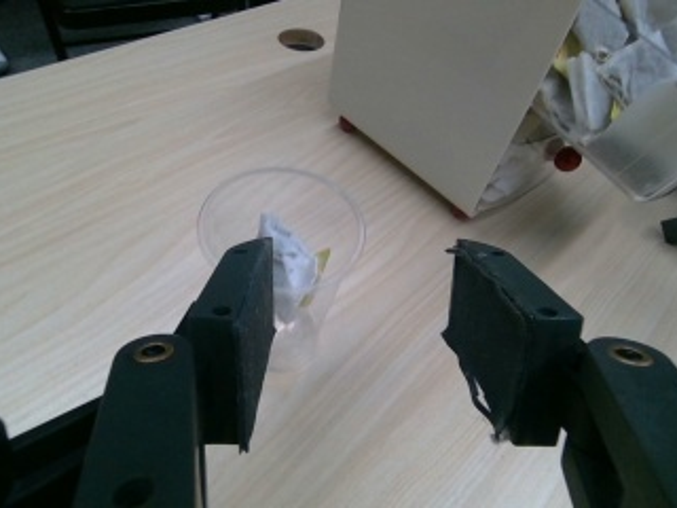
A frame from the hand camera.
1. How far is the point at <612, 411> from where the picture was taken (m)? Round it.
0.06 m
2. Which of the point at <322, 24> and the point at <434, 432> is at the greater distance from the camera?
[a] the point at <434, 432> [b] the point at <322, 24>
[b]
3. Can you tell how far the point at <41, 200> is from the camera?
[a] 0.30 m [b] 0.17 m
[a]
4. How much more depth does the point at <244, 147> have than the point at <493, 109>?
[a] 0.06 m [b] 0.09 m
[b]
5. Please compute the straight-line distance between the point at <434, 432> and the point at <322, 24>.
[a] 0.64 m [b] 0.91 m [c] 0.45 m [d] 1.29 m
[c]
6. Say the depth of the point at <555, 183>.
[a] 0.11 m [b] 0.39 m [c] 0.21 m
[b]
7. Straight-line distance, the point at <612, 411> to the point at <41, 200>?
[a] 0.16 m [b] 0.34 m
[b]
8. Now find how far the point at <493, 109> is from the point at <244, 147>.
[a] 0.19 m [b] 0.35 m
[a]
